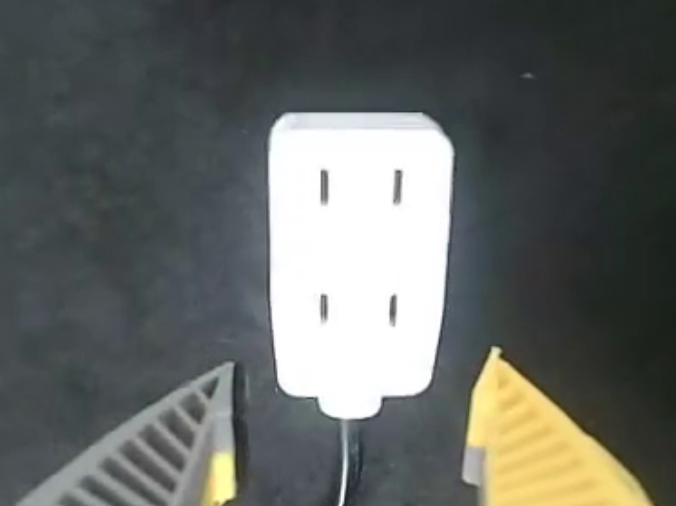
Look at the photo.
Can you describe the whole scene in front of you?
A white, rectangular outlet block with two pairs of vertical slots lies on a dark, nearly black surface. A thin cord runs from its lower end toward the bottom of the view. Your two ribbed gripper fingers, one grey and one yellow, reach in from the lower left and lower right.
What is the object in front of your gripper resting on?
The white outlet block is resting on a dark surface.
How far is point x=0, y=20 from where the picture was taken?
About 0.143 m
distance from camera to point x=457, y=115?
About 0.150 m
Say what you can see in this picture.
A white outlet block with four slots and a cord lies on a dark surface, with a grey gripper finger and a yellow one at the lower edges.
